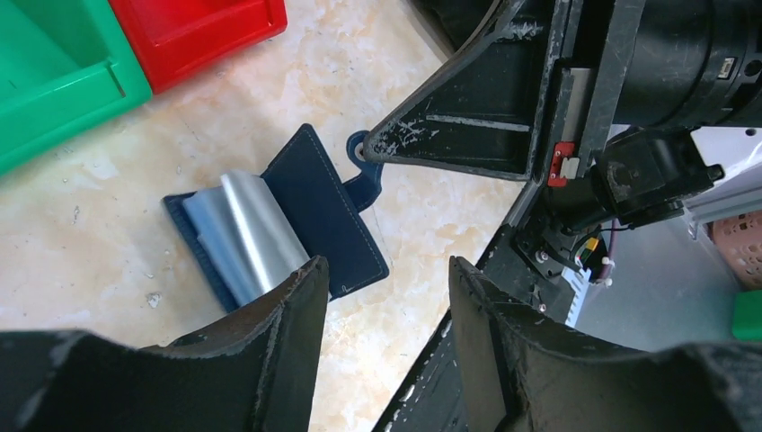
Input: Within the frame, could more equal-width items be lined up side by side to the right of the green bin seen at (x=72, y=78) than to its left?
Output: Yes.
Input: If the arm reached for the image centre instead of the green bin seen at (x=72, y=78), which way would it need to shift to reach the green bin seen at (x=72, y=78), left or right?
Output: Left.
